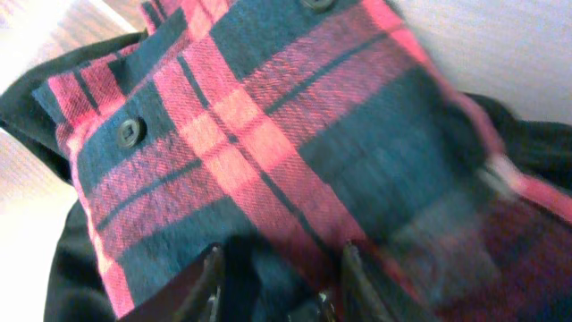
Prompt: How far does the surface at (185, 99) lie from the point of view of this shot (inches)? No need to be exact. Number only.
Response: 4

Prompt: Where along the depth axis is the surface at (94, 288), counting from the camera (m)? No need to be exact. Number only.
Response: 0.14

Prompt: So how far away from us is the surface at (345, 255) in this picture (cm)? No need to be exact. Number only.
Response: 9

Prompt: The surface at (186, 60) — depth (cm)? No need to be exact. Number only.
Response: 10

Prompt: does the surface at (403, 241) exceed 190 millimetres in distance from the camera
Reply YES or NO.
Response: NO

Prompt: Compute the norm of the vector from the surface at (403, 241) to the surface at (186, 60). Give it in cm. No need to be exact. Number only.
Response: 9

